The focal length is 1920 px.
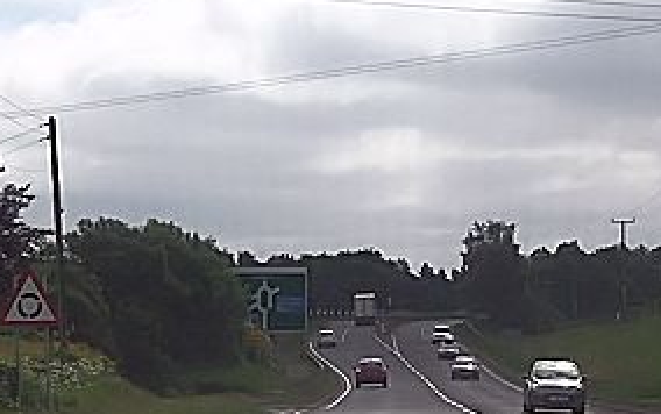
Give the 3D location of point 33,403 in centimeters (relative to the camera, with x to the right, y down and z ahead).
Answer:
(-660, 437, 4298)

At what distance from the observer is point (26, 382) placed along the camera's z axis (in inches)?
1767

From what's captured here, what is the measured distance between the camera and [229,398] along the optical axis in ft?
234

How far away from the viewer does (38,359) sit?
180 ft

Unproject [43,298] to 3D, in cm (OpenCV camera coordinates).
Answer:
(-464, 148, 3119)

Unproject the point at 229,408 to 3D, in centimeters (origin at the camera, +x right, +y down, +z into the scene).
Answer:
(-307, 611, 5854)

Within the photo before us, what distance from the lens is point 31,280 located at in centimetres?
3142

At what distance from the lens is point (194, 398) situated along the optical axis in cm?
6725

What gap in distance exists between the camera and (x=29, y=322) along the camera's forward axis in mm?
30990

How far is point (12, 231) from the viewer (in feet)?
188

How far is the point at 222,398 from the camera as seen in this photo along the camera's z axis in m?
70.2

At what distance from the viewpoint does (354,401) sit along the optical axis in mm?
77947
